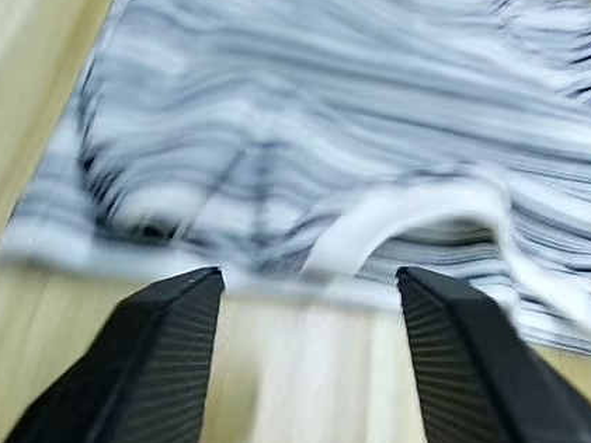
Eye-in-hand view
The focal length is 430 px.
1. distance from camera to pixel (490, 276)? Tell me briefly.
It's about 15.7 cm away.
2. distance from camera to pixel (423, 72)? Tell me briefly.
It's about 20.6 cm away.
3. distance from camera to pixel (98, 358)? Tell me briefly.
It's about 6.3 cm away.
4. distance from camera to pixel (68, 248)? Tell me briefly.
It's about 12.7 cm away.
